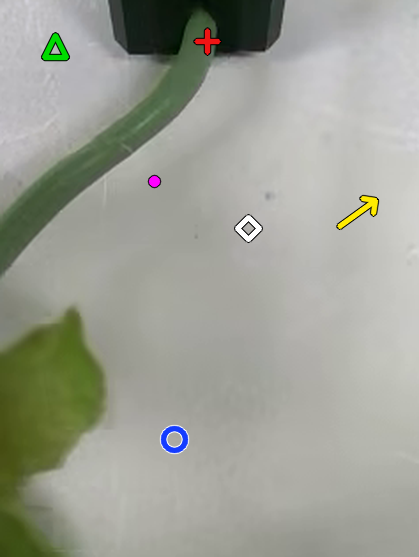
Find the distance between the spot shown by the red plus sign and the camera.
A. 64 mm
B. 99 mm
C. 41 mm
B. 99 mm

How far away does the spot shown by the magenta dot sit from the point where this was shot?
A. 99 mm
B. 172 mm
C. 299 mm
A. 99 mm

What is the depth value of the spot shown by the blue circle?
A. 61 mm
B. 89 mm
B. 89 mm

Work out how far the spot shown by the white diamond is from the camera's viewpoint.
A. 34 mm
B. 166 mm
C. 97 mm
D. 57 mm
C. 97 mm

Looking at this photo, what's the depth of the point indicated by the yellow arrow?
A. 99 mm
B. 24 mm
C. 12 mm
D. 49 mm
A. 99 mm

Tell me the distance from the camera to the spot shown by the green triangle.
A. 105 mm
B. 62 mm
A. 105 mm

